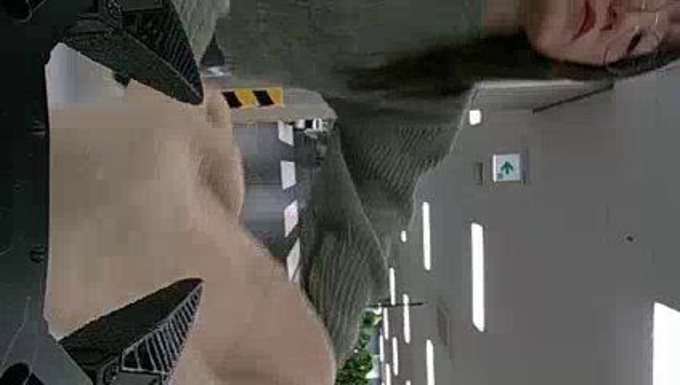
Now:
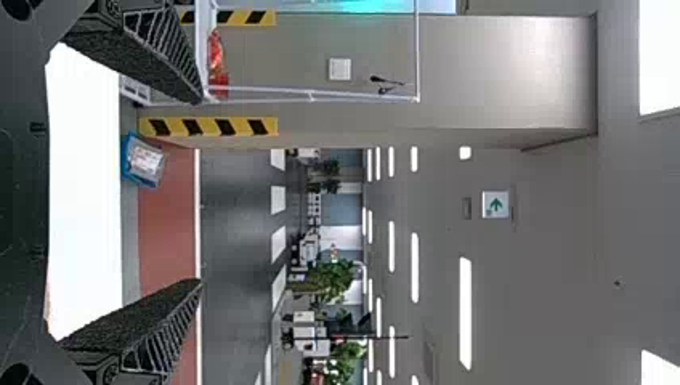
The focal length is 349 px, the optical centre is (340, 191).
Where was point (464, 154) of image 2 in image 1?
[474, 119]
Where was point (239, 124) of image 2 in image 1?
[245, 96]
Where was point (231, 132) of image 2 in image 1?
[238, 104]
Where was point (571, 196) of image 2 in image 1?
[585, 154]
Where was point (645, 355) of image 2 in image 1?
[658, 308]
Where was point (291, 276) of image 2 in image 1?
[304, 249]
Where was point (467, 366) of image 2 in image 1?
[480, 327]
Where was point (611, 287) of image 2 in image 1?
[623, 244]
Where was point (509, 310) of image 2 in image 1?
[521, 272]
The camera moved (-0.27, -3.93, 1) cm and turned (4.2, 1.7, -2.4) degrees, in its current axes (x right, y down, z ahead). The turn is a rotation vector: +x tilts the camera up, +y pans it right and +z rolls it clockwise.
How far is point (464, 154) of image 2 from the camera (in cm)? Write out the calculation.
In image 1: (474, 119)
Lens distortion: small
With the camera's turn undone = (474, 119) rotated by (-4.2, -1.7, 2.4) degrees = (463, 151)
Disparity in y = 151 - 154 = -3 px, too small to triangulate
Depth by eye ≈ 406.5 cm
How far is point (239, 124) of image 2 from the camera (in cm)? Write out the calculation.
In image 1: (245, 96)
Lens distortion: small
With the camera's turn undone = (245, 96) rotated by (-4.2, -1.7, 2.4) degrees = (239, 118)
Disparity in y = 118 - 124 = -6 px, too small to triangulate
Depth by eye ≈ 200.5 cm
